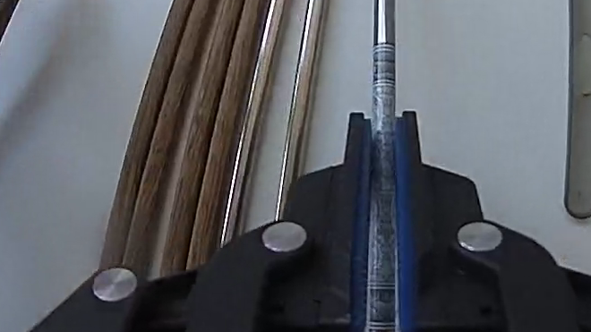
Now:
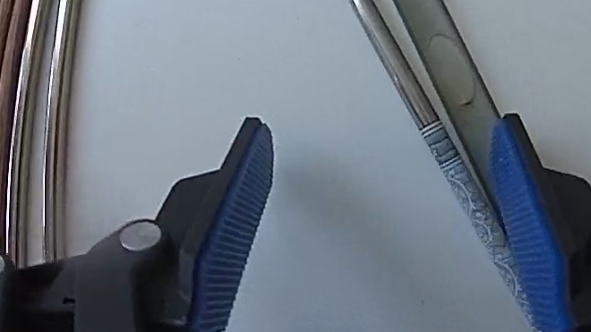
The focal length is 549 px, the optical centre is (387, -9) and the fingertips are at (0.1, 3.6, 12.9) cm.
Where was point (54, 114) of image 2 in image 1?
[307, 58]
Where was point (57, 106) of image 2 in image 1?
[312, 49]
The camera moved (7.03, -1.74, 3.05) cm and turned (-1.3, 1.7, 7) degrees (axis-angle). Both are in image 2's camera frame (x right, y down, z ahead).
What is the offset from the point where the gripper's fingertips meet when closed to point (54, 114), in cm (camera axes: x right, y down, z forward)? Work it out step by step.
In image 1: (307, 58)
Lens distortion: too large to triangulate
Depth by eye ≈ 13.7 cm
Right of the camera ≈ -9.8 cm
Down from the camera ≈ 3.6 cm
From the fingertips = (right, down, depth) - fingertips = (-9.8, 3.6, 13.7) - (0.1, 3.6, 12.9) = (-9.9, 0.0, 0.8) cm
If I closed now, would that point be between the fingertips? no
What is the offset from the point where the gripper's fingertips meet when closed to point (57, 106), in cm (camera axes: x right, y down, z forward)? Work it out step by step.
In image 1: (312, 49)
Lens distortion: too large to triangulate
Depth by eye ≈ 13.8 cm
Right of the camera ≈ -9.7 cm
Down from the camera ≈ 3.4 cm
From the fingertips = (right, down, depth) - fingertips = (-9.7, 3.4, 13.8) - (0.1, 3.6, 12.9) = (-9.8, -0.2, 0.9) cm
If I closed now, would that point be between the fingertips? no
